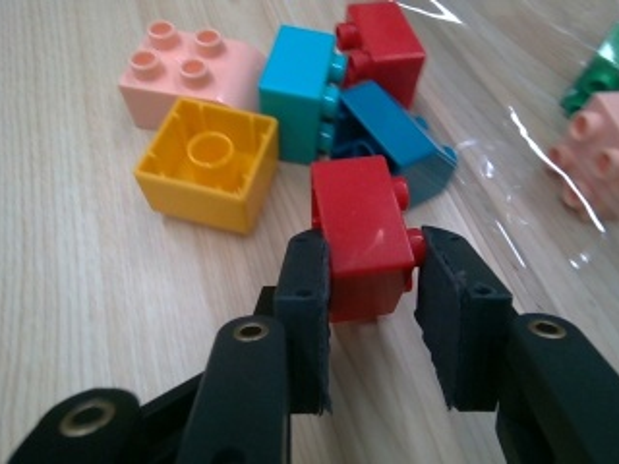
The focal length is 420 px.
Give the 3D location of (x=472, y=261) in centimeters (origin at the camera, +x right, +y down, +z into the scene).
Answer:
(3.2, 0.6, 7.9)

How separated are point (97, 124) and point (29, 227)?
0.144 feet

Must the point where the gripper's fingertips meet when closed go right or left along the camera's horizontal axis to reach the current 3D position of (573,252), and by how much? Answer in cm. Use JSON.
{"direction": "right", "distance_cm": 7.3}

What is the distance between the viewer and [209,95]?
139 mm

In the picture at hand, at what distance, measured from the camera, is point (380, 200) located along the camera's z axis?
93mm

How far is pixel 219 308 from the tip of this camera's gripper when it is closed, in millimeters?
47

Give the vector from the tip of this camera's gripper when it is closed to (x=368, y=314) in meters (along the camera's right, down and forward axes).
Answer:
(-0.001, 0.016, 0.005)

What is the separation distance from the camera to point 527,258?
13.5 cm

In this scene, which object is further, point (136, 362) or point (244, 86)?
point (244, 86)

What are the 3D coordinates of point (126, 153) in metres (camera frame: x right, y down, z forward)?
(-0.063, -0.027, 0.150)

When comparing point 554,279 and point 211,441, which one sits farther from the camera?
point 554,279

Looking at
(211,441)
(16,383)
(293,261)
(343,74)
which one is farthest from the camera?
(343,74)

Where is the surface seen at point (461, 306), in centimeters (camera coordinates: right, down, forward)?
(2.6, 1.3, 7.0)

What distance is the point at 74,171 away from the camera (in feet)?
0.479

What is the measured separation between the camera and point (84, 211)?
139 millimetres

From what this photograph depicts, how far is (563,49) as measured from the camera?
0.191 meters

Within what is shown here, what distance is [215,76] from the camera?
0.144 meters

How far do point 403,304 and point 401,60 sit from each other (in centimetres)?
7.8

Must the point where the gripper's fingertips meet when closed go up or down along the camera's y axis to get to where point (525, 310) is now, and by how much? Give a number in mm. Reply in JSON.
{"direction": "down", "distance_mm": 18}

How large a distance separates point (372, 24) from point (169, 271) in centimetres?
10.5

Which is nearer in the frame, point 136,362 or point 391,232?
point 391,232

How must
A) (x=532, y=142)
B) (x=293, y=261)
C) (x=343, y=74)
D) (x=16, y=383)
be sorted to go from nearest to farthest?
(x=293, y=261)
(x=16, y=383)
(x=343, y=74)
(x=532, y=142)

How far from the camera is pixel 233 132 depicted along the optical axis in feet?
0.443

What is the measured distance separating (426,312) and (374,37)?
9.5 centimetres

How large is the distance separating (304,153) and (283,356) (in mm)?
96

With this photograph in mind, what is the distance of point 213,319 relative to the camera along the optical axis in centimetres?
12.3

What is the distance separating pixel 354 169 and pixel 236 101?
0.063 m
